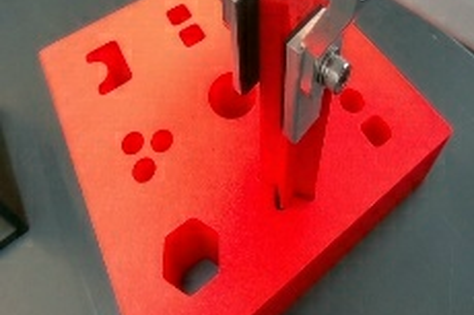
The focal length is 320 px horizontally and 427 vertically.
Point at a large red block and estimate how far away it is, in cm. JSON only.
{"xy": [268, 293], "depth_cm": 17.4}
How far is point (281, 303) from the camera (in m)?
0.20
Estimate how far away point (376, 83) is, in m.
0.24
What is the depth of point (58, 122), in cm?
28.8
